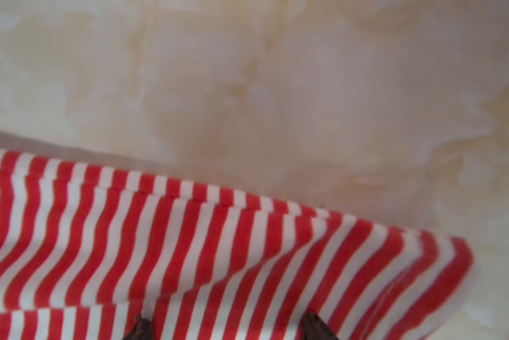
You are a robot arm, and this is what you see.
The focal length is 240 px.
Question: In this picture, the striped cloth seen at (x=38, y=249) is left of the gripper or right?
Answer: Left

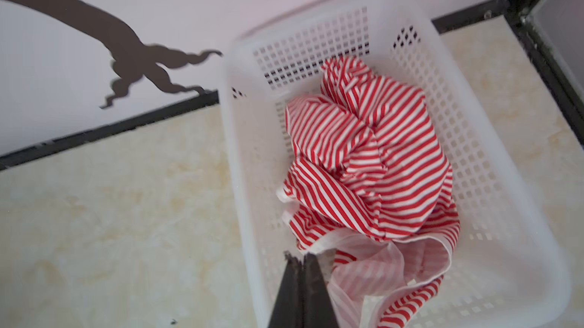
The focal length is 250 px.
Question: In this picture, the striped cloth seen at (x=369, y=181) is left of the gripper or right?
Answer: Right

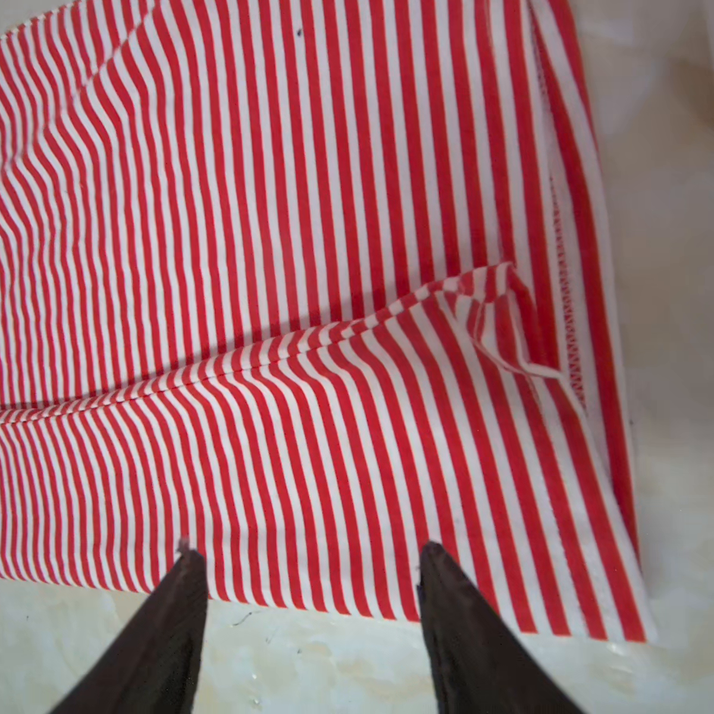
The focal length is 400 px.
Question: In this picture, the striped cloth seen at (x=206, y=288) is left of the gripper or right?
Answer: Left

